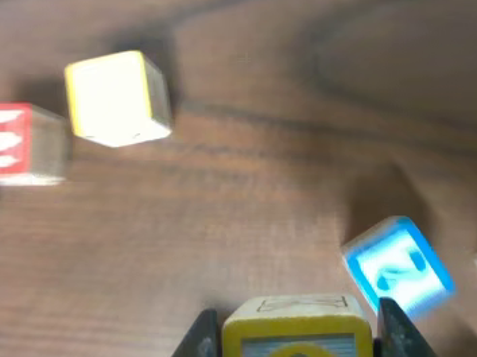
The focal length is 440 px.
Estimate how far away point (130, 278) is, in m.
0.200
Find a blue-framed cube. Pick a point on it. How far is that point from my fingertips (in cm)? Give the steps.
Where the fingertips would meet: at (285, 345), depth ≈ 9.5 cm
Blue-framed cube: at (396, 270), depth ≈ 16.3 cm
Ahead = object depth − fingertip depth = 16.3 − 9.5 = 6.8 cm
Right of the fingertips ≈ 4.1 cm
Down from the fingertips ≈ -0.3 cm
Distance = √(ahead² + right² + down²) = √(6.8² + 4.1² + (-0.3)²) = 7.9 cm
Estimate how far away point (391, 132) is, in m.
0.198
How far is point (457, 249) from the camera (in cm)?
19.2
